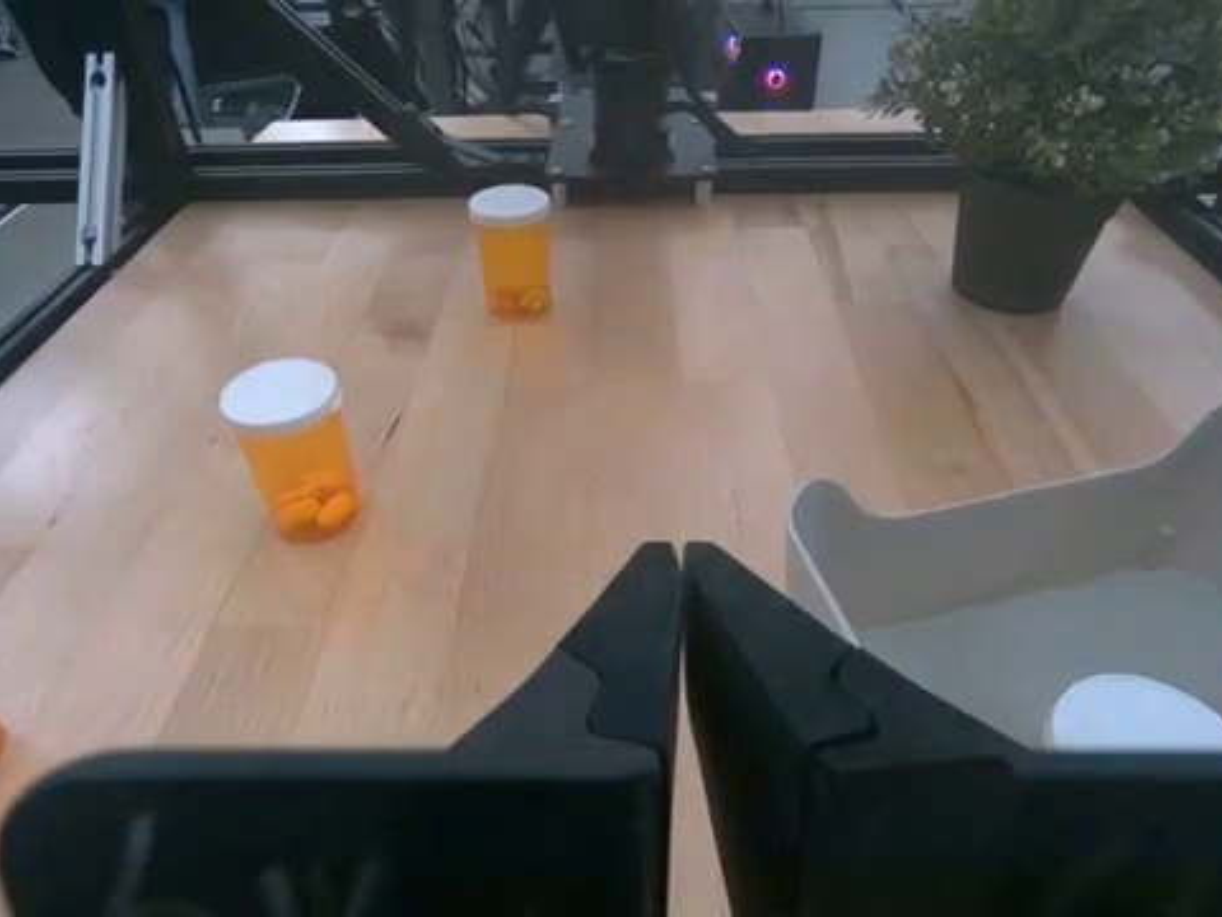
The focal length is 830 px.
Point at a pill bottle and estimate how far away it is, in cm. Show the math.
Position in the image: (281, 396)
Edge pixels: (264, 361), (340, 528)
Size in the image = √((340 − 264)² + (528 − 361)²) = 183 px
Actual size ≈ 7.6 cm
Depth = focal length × actual size / size in the image = 830 × 7.6 / 183 = 34.5 cm
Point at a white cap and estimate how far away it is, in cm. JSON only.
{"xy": [1118, 711], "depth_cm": 20.1}
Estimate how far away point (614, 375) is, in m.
0.438
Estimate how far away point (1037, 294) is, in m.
0.465
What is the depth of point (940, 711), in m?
0.064
